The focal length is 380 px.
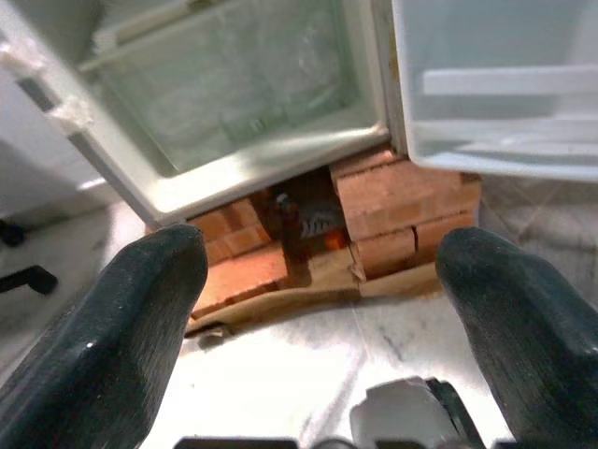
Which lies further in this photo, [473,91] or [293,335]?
[293,335]

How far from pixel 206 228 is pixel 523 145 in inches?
20.62

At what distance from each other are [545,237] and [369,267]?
0.329 meters

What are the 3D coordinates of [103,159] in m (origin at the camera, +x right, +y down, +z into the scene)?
(-0.286, -0.092, 0.545)

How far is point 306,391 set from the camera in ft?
2.098

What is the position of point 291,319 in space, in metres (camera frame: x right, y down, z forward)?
(-0.020, 0.185, 0.729)

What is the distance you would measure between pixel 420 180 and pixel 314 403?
0.401 meters

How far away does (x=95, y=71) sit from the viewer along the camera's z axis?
539 millimetres

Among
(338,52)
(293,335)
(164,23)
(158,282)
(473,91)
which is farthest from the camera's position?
(293,335)

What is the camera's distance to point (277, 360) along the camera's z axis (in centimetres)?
68.6

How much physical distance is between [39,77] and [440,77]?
0.465 metres

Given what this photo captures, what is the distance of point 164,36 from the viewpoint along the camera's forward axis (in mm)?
530

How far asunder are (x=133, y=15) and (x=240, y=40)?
0.149m

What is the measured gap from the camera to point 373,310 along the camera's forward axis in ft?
2.286

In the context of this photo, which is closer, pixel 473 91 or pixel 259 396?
pixel 473 91

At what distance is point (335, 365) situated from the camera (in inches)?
25.73

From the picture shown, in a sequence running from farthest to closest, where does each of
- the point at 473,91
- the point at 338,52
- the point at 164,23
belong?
the point at 338,52 > the point at 164,23 > the point at 473,91

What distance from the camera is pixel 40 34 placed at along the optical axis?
47.7 centimetres

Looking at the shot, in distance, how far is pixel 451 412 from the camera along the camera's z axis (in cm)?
25.1

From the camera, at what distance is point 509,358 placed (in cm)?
7.3

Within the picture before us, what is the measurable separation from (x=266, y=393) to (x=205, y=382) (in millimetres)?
125

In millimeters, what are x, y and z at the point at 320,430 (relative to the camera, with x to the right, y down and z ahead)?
(31, 328, 595)
